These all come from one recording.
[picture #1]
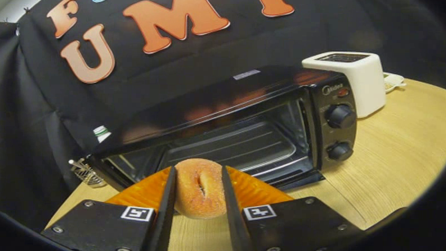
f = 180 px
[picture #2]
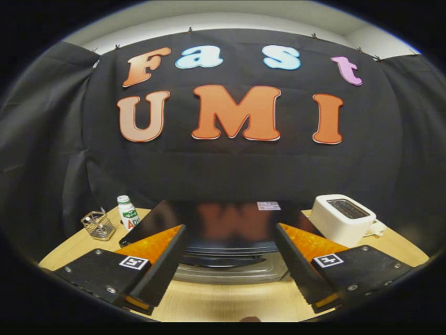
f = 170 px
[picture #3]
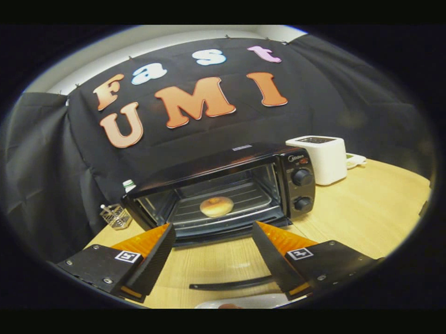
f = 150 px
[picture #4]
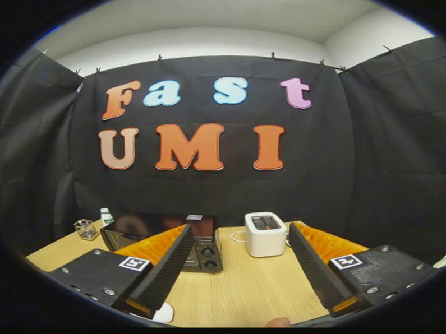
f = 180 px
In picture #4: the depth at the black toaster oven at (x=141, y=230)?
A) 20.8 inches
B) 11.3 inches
A)
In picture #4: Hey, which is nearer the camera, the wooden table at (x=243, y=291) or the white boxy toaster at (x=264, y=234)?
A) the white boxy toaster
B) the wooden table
B)
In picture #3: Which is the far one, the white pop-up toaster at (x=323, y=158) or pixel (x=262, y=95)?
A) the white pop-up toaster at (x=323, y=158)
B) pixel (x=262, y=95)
B)
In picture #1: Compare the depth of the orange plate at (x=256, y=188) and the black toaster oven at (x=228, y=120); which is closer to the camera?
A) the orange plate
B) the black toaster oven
A)
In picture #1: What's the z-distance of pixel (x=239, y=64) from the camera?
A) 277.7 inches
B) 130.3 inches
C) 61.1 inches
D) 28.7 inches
D)
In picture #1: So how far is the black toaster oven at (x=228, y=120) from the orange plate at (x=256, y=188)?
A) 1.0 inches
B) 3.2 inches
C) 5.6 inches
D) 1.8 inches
B)
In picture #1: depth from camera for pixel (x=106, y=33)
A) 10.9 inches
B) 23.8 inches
B)
